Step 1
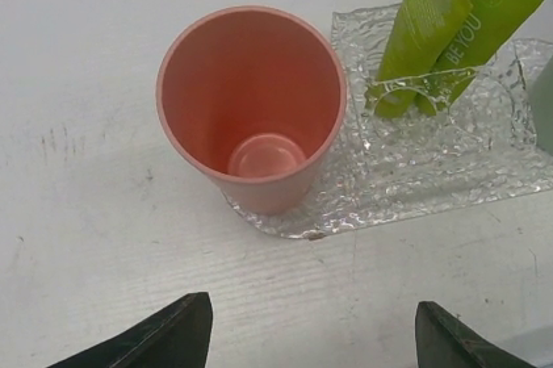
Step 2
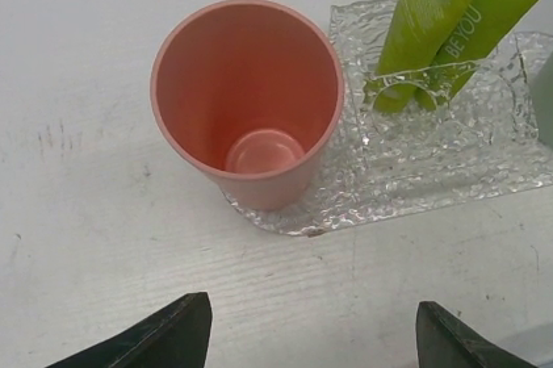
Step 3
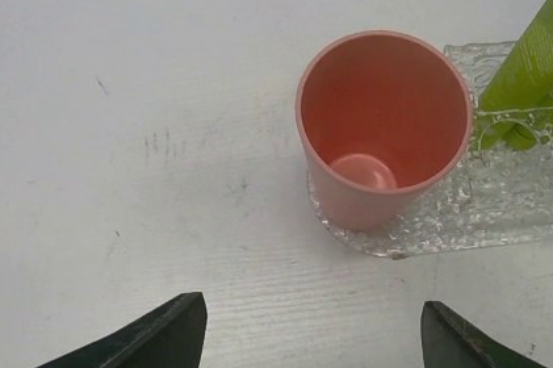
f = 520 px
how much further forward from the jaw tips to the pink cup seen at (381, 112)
0.194m.
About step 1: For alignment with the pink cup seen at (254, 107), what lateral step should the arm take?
Left 0.045m.
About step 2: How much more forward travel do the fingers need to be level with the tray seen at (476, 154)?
0.209m.
